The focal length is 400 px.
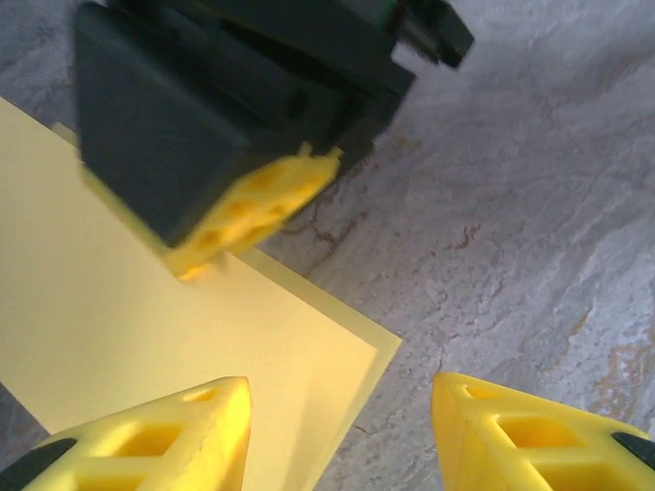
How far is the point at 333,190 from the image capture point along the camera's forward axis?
0.166 m

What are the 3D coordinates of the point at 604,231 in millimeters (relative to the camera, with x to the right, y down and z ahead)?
(98, -5, 144)

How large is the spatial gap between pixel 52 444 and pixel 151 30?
81 millimetres

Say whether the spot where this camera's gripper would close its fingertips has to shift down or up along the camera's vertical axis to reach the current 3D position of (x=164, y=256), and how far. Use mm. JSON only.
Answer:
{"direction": "up", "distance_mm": 33}

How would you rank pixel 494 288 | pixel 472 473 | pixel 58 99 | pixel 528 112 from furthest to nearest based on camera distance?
pixel 58 99 > pixel 528 112 > pixel 494 288 > pixel 472 473

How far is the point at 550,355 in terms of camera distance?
0.134 metres

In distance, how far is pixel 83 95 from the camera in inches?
3.53

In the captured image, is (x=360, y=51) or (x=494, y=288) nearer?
(x=360, y=51)

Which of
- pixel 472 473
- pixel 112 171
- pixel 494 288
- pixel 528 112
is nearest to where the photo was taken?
pixel 472 473

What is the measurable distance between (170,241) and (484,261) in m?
0.109

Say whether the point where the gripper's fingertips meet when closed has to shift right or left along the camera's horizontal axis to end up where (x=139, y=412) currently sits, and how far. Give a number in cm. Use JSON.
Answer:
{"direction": "left", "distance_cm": 3.7}

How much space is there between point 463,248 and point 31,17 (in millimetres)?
271

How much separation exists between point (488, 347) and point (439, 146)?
0.265 ft

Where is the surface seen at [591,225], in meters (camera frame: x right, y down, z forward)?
(0.094, -0.008, 0.145)

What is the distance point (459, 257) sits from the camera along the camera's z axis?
14.9cm

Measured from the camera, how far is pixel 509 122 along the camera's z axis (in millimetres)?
163

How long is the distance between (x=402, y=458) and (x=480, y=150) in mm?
118

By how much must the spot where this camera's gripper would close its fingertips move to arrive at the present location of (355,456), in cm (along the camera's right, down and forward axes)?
(0.6, 3.5, 4.0)

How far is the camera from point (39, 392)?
0.495 feet

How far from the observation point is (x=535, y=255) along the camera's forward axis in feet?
0.475

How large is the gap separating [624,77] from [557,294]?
98 millimetres

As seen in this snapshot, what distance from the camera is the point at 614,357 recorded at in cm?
13.1

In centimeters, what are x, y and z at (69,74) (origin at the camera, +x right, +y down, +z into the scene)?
(-14.0, -9.2, 21.1)

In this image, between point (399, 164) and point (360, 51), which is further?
point (399, 164)

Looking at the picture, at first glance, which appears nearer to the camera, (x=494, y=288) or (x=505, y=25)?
(x=494, y=288)

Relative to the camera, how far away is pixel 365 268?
0.153m

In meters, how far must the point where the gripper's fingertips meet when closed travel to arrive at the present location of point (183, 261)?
0.051
